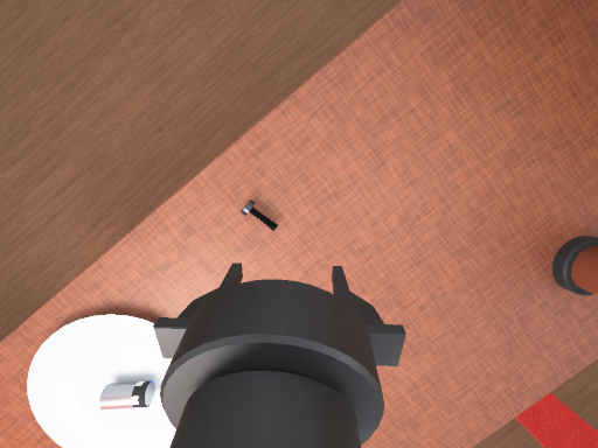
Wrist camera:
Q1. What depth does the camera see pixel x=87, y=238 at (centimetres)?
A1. about 114.2 centimetres

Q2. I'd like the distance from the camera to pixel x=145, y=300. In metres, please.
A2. about 0.414 metres

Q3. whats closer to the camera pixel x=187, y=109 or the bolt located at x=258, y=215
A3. the bolt located at x=258, y=215

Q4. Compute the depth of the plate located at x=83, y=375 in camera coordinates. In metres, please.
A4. about 0.425 metres

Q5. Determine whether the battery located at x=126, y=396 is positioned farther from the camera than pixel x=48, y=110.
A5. no

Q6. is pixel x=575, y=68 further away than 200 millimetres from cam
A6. yes

